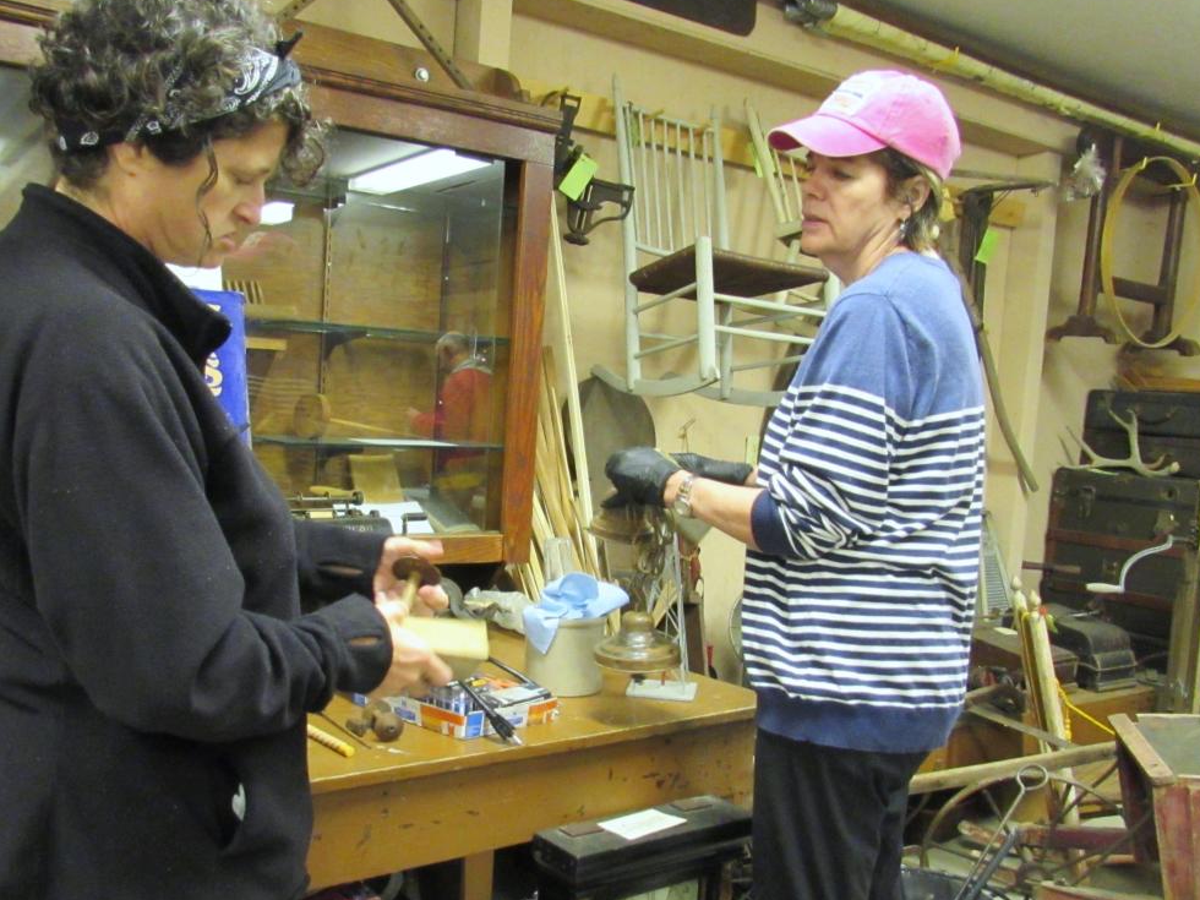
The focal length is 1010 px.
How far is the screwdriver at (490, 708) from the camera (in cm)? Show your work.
Edges: (459, 681), (521, 744)
Physical span parallel to the image plane ≈ 14.4 cm
Span in the image = sqrt((521 - 459)^2 + (744 - 681)^2) = 88 px
Depth = focal length * physical span / span in the image = 1010 * 14.4 / 88 = 165.3 cm
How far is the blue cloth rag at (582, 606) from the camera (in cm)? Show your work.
Edges: (526, 640), (617, 585)
Physical span parallel to the image plane ≈ 19.9 cm
Span in the image = sqrt((617 - 526)^2 + (640 - 585)^2) = 106 px
Depth = focal length * physical span / span in the image = 1010 * 19.9 / 106 = 189.6 cm
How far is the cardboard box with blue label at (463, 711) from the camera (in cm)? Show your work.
Edges: (389, 702), (559, 714)
Physical span parallel to the image plane ≈ 28.8 cm
Span in the image = sqrt((559 - 389)^2 + (714 - 702)^2) = 170 px
Depth = focal length * physical span / span in the image = 1010 * 28.8 / 170 = 171.1 cm
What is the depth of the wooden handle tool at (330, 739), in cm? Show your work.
Edges: (306, 729), (353, 754)
Physical span parallel to the image plane ≈ 8.2 cm
Span in the image = sqrt((353 - 306)^2 + (754 - 729)^2) = 53 px
Depth = focal length * physical span / span in the image = 1010 * 8.2 / 53 = 156.3 cm
